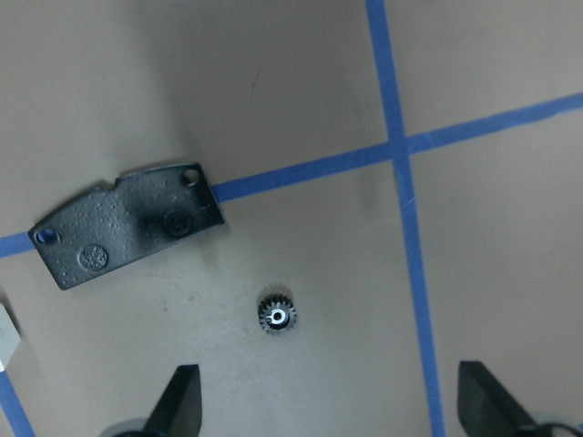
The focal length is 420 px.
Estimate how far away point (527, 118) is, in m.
0.255
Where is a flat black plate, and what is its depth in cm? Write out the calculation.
Pixel: (128, 223)
Opposite edges: (40, 255), (208, 183)
Apparent size = √((208 − 40)² + (255 − 183)²) = 183 px
Real size ≈ 9.1 cm
Depth = focal length × real size ÷ apparent size = 420 × 9.1 ÷ 183 = 20.9 cm
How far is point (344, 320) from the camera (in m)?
0.265
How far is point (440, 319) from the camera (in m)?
0.278
